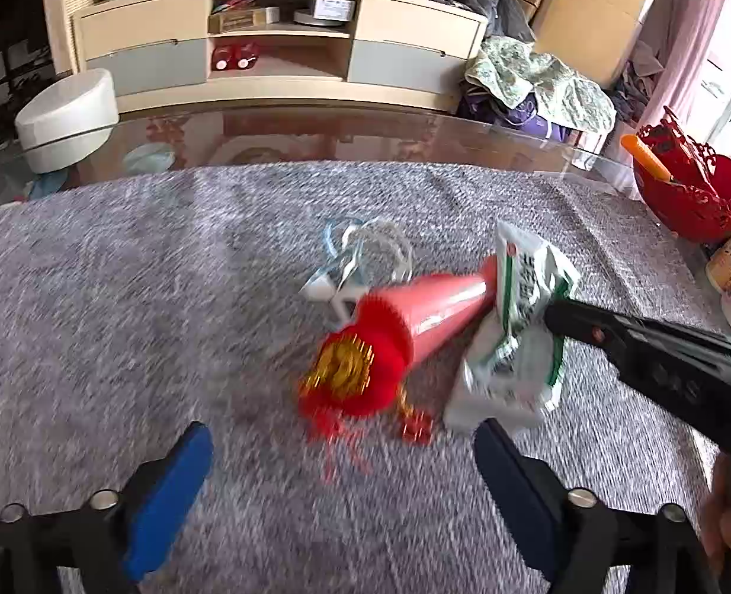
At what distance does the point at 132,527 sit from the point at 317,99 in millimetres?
1420

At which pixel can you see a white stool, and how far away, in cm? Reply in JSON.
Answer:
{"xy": [67, 117], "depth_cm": 62.8}

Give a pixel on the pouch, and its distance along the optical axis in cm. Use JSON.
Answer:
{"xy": [518, 324], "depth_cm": 17.1}

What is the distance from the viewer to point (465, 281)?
17.2 centimetres

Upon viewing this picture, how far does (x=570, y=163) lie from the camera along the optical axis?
387 millimetres

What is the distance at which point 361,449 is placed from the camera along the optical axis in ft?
0.451

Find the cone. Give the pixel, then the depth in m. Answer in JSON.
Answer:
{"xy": [429, 312], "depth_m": 0.148}

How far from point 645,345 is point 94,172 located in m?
0.352

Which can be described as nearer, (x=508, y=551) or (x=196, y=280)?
(x=508, y=551)

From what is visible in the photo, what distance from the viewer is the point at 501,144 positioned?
0.361m

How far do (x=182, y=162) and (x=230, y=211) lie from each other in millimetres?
81

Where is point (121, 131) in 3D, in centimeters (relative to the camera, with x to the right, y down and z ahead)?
(-22.5, -16.2, 26.1)

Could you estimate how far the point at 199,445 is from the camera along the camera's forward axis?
0.314ft

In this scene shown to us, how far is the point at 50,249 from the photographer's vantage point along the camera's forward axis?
163 mm

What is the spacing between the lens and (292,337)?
163mm

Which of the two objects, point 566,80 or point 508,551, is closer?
point 508,551

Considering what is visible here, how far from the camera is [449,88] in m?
1.280

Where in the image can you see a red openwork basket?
[695, 194]

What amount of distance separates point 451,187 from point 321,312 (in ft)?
0.498

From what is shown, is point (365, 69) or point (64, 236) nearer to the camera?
point (64, 236)

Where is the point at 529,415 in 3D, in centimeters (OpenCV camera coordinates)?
(7.5, 5.2, 14.8)
